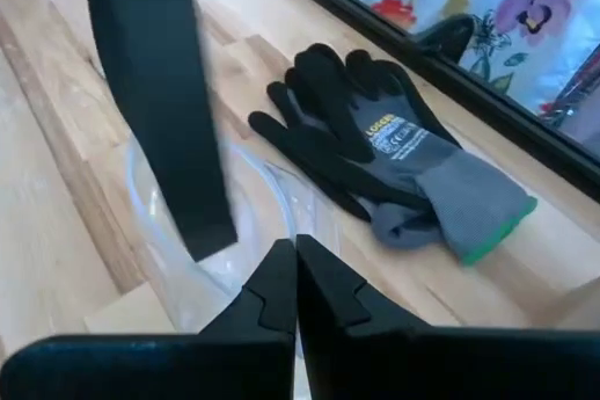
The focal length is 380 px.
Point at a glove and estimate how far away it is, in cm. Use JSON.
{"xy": [358, 138], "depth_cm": 30.6}
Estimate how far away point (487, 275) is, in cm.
25.6
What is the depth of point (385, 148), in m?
0.303
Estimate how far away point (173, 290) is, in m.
0.243
